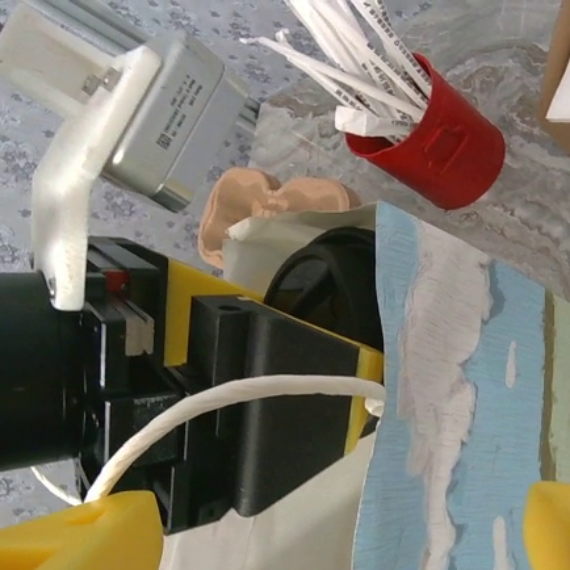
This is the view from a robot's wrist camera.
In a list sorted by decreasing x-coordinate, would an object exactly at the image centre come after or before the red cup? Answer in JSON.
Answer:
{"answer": "after"}
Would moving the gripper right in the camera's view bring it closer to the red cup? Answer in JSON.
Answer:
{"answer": "yes"}
